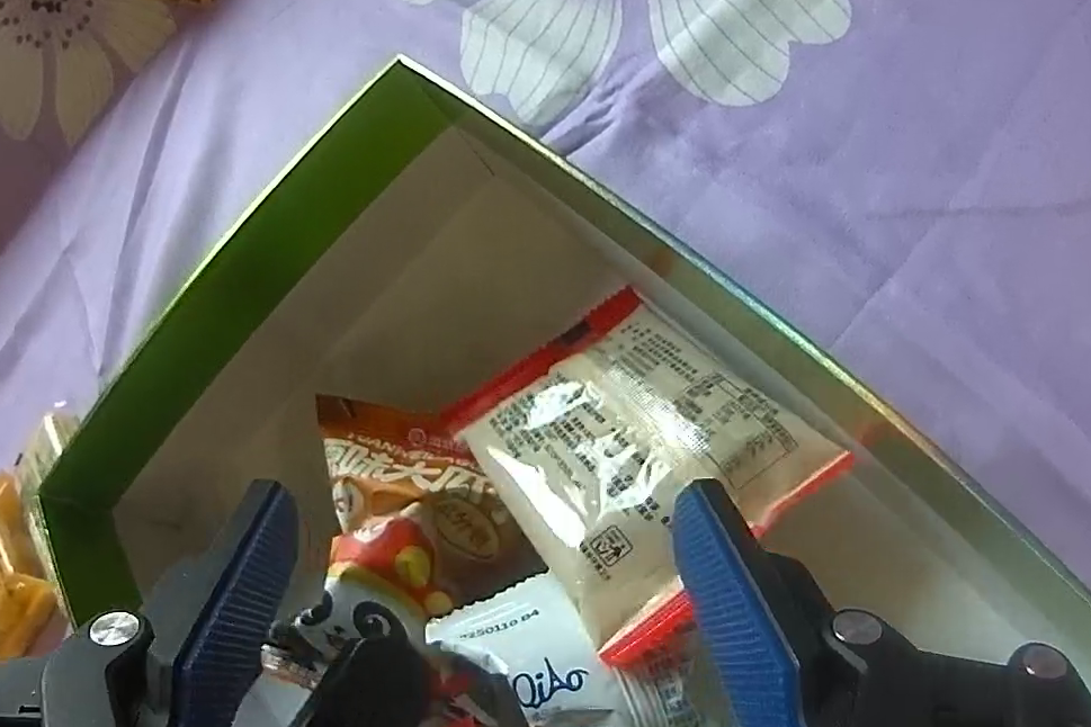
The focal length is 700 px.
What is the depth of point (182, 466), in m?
0.248
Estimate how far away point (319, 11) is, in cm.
35.1
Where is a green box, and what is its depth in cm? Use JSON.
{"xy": [422, 243], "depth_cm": 25.7}
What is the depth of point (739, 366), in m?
0.183
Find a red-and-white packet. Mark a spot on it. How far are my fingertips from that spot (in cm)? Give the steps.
Where the fingertips would meet: at (494, 500), depth ~ 12.9 cm
Red-and-white packet: at (591, 436), depth ~ 17.2 cm
Forward = object depth - fingertip depth = 17.2 - 12.9 = 4.3 cm
Right of the fingertips ~ 2.5 cm
Down from the fingertips ~ -0.5 cm
Straight-line distance = sqrt(forward**2 + right**2 + down**2) = sqrt(4.3**2 + 2.5**2 + (-0.5)**2) = 5.0 cm
